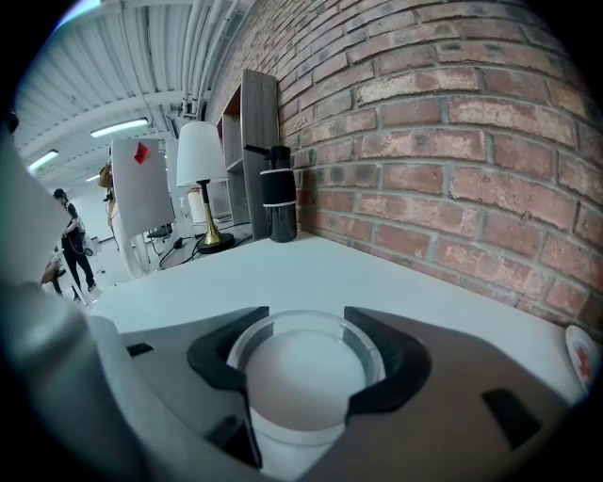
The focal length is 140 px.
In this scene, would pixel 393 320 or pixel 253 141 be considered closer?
pixel 393 320

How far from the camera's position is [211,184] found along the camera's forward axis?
3.302 ft

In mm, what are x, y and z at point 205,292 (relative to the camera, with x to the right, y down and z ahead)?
(-166, 89, 208)

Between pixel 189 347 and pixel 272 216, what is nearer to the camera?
pixel 189 347

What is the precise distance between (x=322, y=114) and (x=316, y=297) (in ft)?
1.355

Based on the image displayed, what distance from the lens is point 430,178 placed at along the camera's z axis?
175 mm

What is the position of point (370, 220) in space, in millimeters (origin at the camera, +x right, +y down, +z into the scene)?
(144, -42, 285)

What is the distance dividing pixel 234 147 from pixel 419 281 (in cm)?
80.2

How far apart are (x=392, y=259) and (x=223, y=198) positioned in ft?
4.177

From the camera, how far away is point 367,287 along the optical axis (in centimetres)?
20.9

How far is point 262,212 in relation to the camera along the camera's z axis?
0.478 m

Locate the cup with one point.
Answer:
(300, 380)

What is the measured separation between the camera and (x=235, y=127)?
0.521m

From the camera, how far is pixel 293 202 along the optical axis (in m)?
0.364

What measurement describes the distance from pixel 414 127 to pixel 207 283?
0.457m

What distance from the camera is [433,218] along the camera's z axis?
188 mm

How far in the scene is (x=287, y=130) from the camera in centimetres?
40.2

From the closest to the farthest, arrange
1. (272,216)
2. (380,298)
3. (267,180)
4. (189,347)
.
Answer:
(189,347) < (380,298) < (267,180) < (272,216)
